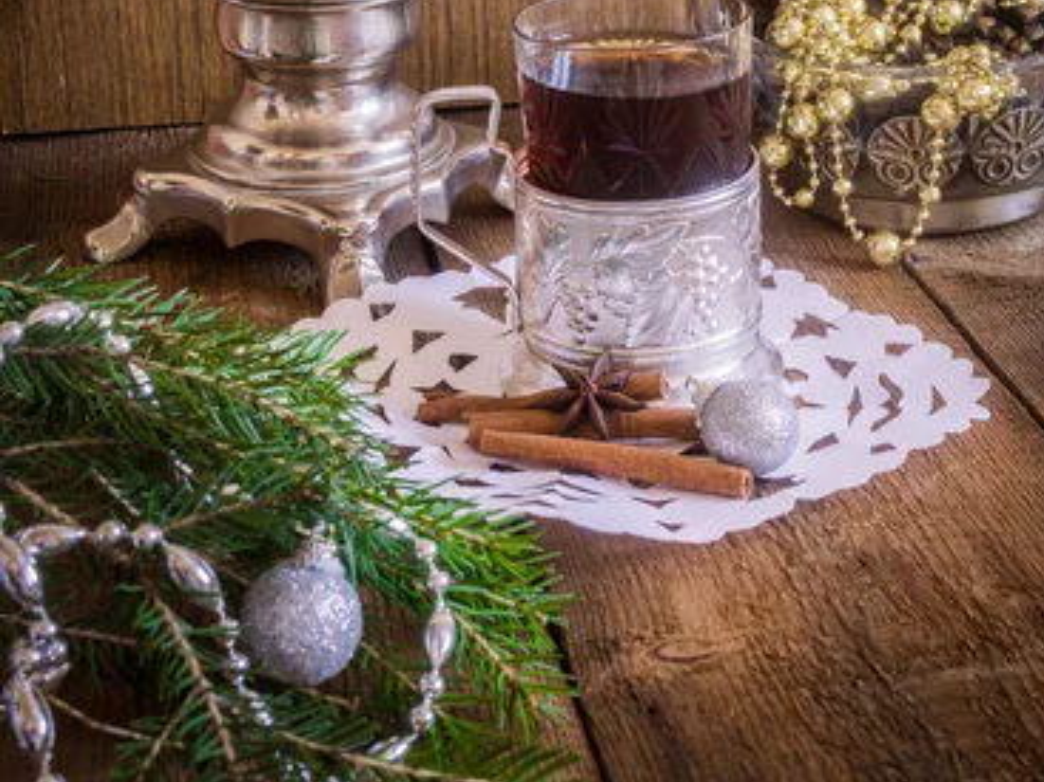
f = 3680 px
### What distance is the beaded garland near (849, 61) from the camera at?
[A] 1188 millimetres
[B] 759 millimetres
[A] 1188 millimetres

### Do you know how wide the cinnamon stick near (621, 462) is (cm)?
1.0 centimetres

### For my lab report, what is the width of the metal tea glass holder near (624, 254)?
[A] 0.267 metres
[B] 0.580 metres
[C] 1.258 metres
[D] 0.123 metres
[D] 0.123 metres

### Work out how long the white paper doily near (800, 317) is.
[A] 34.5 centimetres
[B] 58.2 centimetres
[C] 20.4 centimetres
[C] 20.4 centimetres

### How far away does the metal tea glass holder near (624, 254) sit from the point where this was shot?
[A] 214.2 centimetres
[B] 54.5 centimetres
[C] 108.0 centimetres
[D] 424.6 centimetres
[C] 108.0 centimetres

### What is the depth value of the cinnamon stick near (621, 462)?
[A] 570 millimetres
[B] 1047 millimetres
[B] 1047 millimetres

